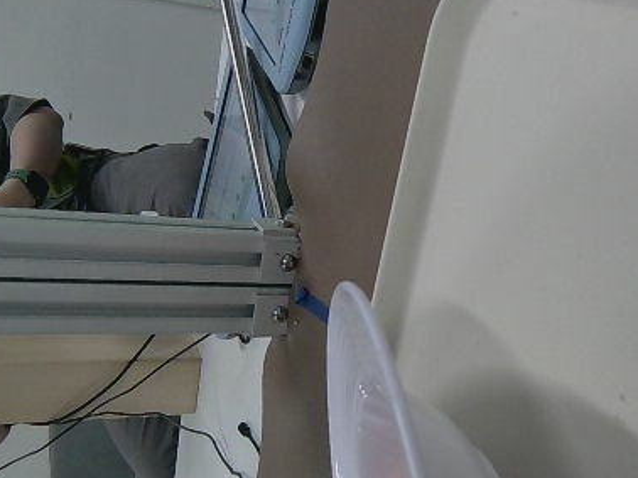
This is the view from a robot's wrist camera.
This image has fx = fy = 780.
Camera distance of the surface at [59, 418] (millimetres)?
Somewhere near 1099 mm.
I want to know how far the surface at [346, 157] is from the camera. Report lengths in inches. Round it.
16 in or so.
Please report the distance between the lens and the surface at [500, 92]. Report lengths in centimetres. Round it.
Its depth is about 28 cm.
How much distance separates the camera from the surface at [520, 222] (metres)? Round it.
It's roughly 0.26 m from the lens.
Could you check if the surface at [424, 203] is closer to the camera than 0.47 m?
yes
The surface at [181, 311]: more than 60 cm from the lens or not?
no
